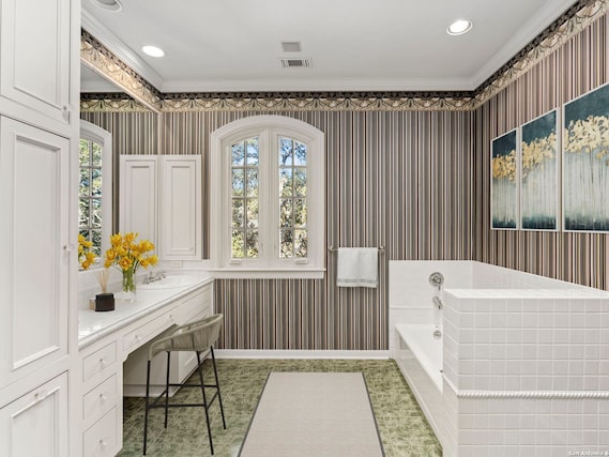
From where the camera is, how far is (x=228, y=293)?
3.79 metres

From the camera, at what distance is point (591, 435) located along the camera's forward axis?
183cm

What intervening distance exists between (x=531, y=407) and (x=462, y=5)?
2.34 m

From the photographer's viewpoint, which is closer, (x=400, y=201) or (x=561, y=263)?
(x=561, y=263)

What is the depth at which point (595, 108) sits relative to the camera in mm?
2008

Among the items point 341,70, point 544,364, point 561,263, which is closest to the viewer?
point 544,364

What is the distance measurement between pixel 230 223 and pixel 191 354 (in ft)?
4.11

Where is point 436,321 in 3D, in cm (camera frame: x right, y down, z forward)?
(126, 89, 370)

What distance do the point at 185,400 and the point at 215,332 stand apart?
3.06ft

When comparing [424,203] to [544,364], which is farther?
[424,203]

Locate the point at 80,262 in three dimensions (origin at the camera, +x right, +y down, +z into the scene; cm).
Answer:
(-138, 21, 247)

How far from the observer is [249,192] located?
151 inches

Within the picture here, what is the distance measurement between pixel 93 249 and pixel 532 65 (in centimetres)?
325

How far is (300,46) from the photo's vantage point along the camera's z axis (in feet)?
9.81

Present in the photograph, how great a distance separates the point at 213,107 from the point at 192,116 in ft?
0.73

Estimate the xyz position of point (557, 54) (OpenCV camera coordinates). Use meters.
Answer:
(1.58, -1.09, 2.38)

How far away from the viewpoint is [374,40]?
2.87 meters

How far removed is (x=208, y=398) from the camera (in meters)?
3.03

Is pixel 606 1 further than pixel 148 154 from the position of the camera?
No

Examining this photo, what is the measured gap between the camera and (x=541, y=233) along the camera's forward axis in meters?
2.55

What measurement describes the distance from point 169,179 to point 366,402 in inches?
103

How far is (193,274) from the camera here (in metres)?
3.78

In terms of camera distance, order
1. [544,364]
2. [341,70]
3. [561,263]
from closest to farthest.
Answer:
1. [544,364]
2. [561,263]
3. [341,70]
